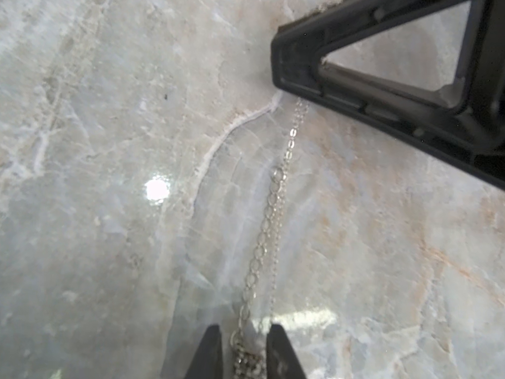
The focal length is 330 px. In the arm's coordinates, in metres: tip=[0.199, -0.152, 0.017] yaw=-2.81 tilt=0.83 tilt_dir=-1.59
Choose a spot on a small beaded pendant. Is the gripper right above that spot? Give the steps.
Small beaded pendant: pixel (249, 369)
Going straight down, the gripper lands at: (239, 331)
Offset right in the image ≈ 0.004 m
Offset up in the image ≈ -0.011 m
Image right, in the arm's axes = (cos(yaw), sin(yaw)) = (cos(-2.81), sin(-2.81)) = (-0.946, -0.326)
Image up, in the arm's axes = (-sin(yaw), cos(yaw)) = (0.326, -0.946)
Move = offset right × image right + offset up × image up = 0.004 × (-0.946, -0.326) + (-0.011) × (0.326, -0.946) = (-0.007, 0.009) m
New position = tip + move = (0.199, -0.152) + (-0.007, 0.009) = (0.192, -0.143) m
Length of the move = √((-0.007)² + 0.009²) = 0.011 m
Lined up (within 0.02 m)? 0.011 < 0.02, so yes
